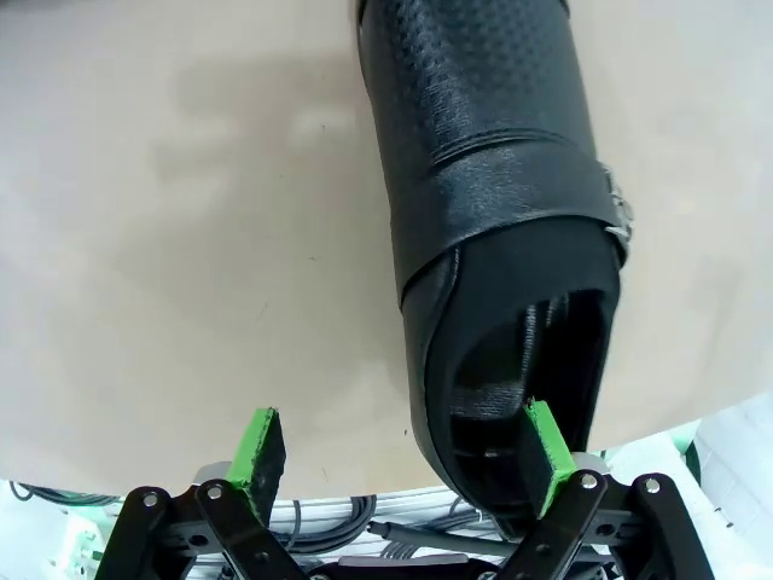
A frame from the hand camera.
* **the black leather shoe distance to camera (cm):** 10.3
